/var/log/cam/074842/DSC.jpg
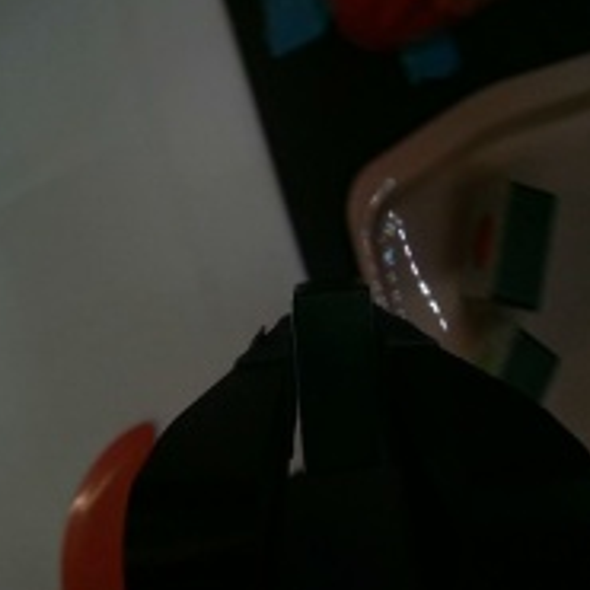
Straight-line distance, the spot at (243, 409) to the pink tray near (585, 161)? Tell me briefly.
Roughly 211mm in a straight line.
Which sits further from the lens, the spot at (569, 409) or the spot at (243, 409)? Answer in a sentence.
The more distant is the spot at (569, 409).
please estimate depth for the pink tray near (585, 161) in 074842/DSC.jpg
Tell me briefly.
Maybe 231mm.
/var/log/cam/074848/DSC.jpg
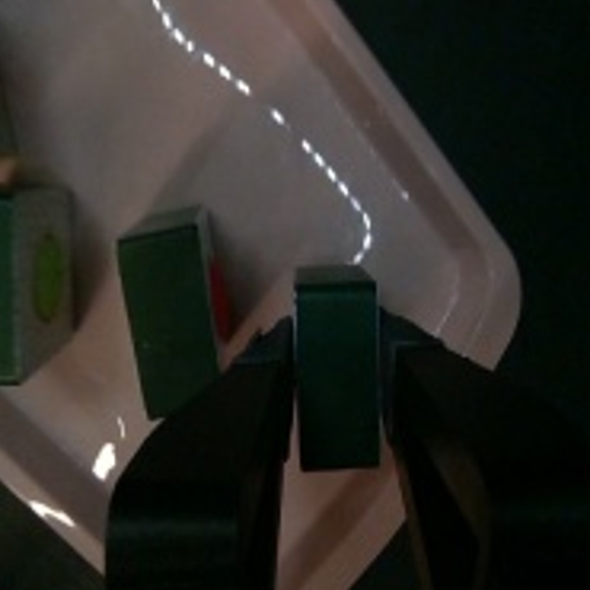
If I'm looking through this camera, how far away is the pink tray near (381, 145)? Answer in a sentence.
Its depth is about 162mm.
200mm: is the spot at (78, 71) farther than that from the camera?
no
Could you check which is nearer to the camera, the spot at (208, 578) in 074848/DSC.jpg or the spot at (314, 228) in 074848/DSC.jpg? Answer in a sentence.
That would be the spot at (208, 578) in 074848/DSC.jpg.
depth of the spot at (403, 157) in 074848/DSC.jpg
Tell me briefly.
Roughly 160mm from the viewpoint.
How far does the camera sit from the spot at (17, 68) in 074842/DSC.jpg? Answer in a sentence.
The spot at (17, 68) in 074842/DSC.jpg sits about 213mm away.
